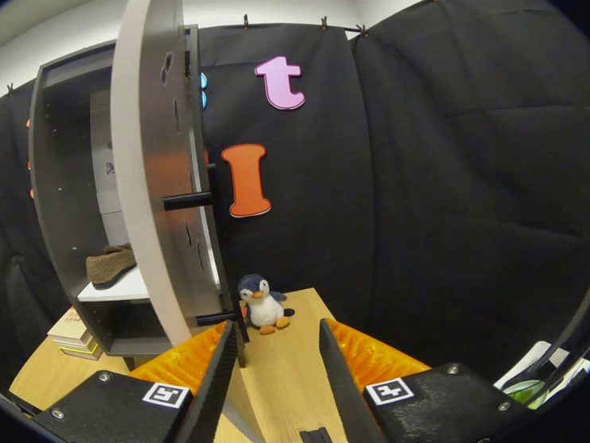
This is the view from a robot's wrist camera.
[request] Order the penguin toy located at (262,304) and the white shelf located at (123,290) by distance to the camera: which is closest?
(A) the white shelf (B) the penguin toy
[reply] A
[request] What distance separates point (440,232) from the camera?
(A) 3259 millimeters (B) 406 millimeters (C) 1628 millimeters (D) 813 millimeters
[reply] D
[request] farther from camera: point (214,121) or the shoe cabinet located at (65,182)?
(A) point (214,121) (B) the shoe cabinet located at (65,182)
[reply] A
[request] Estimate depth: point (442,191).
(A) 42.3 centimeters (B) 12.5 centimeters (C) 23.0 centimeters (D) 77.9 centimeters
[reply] D
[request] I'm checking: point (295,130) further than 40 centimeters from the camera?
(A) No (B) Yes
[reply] B
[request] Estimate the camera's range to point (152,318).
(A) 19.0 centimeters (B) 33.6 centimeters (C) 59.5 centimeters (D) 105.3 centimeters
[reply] C
